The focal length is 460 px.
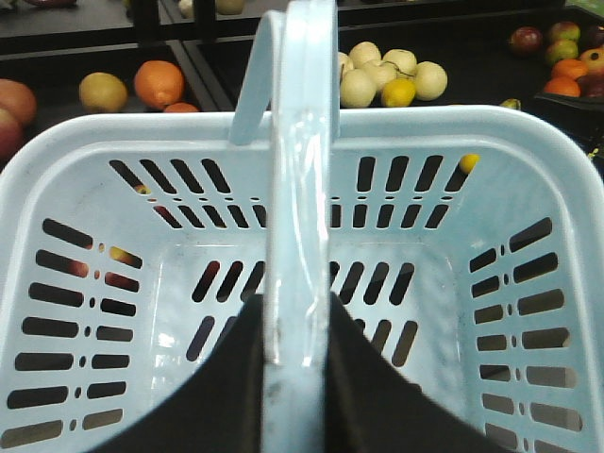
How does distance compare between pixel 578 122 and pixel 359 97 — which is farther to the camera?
pixel 359 97

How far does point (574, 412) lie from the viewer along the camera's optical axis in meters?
0.202

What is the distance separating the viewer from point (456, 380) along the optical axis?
303mm

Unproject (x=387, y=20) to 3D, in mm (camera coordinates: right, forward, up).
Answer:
(257, 1266, 509)

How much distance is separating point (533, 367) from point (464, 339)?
0.065 meters

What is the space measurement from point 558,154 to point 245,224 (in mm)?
202

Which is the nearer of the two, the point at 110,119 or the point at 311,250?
the point at 311,250

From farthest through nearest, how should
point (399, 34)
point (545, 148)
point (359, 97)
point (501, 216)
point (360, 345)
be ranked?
point (399, 34)
point (359, 97)
point (501, 216)
point (545, 148)
point (360, 345)

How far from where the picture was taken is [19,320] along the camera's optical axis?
0.212 m

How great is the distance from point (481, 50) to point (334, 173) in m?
1.155

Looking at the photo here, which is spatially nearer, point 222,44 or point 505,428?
point 505,428

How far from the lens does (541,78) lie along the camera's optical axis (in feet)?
3.699

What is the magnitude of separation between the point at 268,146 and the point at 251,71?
7.0cm

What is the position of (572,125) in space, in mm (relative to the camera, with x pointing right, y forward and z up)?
(257, 432, 76)

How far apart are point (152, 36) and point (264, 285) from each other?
1043mm

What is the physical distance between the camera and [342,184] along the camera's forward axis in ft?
0.836

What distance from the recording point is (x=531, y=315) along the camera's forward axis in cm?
22.9

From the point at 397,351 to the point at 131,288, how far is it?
0.598 ft

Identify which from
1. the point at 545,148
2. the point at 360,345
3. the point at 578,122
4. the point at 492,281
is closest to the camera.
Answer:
the point at 360,345

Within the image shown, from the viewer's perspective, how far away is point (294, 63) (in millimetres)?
110

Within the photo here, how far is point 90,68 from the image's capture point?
0.946 meters

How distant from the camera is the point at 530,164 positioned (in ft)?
0.683

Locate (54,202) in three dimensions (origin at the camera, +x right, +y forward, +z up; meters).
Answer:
(-0.118, 0.233, 0.003)
